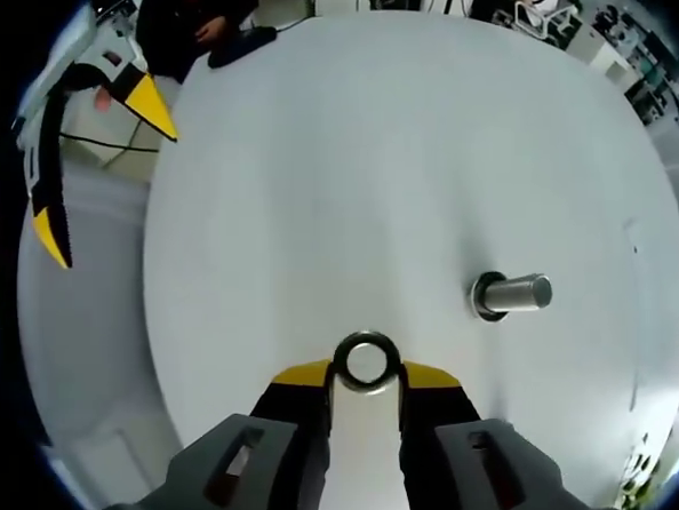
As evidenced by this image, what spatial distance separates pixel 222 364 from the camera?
166 millimetres

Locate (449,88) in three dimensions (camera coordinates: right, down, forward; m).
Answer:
(0.116, -0.184, 0.199)

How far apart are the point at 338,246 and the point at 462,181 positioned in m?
0.12

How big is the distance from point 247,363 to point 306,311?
65 mm

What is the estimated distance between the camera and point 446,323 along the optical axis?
0.16 m

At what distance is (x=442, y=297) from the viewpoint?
16.0cm

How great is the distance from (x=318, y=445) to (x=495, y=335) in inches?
6.03

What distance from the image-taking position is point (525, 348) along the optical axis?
0.14m

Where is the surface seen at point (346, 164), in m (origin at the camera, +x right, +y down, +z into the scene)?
(0.005, -0.074, 0.188)

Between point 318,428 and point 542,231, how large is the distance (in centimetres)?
22.4

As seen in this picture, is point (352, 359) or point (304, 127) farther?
point (304, 127)

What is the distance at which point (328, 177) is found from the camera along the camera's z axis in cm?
18.7

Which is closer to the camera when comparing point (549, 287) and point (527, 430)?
point (549, 287)

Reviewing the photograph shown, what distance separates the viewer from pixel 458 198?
17.3cm

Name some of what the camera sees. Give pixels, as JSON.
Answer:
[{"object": "small silver metal washer ring", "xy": [368, 363]}]

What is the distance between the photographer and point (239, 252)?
0.597 ft

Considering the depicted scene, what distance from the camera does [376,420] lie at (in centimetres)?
14.6

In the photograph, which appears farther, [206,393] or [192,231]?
[192,231]
